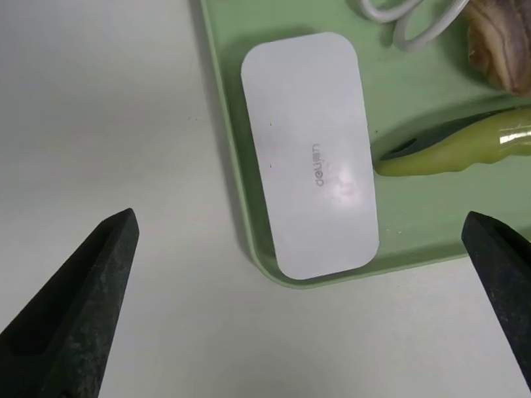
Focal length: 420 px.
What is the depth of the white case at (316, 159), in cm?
22.7
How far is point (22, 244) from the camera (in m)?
0.255
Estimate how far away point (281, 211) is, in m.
0.231
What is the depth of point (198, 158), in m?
0.250
